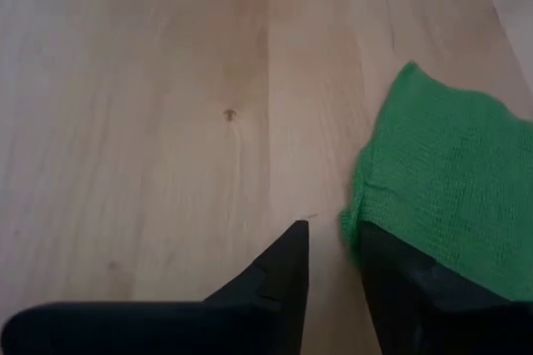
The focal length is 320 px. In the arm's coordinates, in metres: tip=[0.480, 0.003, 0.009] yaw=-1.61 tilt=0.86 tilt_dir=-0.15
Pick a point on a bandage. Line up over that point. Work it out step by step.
Bandage: at (471, 197)
Going straight down, the gripper lands at: (332, 237)
Error right in the image: about 0.056 m
Error up in the image: about 0.017 m
Image right, in the arm's axes = (cos(yaw), sin(yaw)) = (cos(-1.61), sin(-1.61)) = (-0.039, -0.999)
Image up, in the arm's axes = (-sin(yaw), cos(yaw)) = (0.999, -0.039)
Move = error right * image right + error up * image up = 0.056 * (-0.039, -0.999) + 0.017 * (0.999, -0.039) = (0.015, -0.057) m
Goal = tip + move = (0.480, 0.003) + (0.015, -0.057) = (0.495, -0.054) m
Distance to move = sqrt(0.015^2 + (-0.057)^2) = 0.059 m
Lined up already (within 0.02 m)? 0.059 >= 0.02, so no
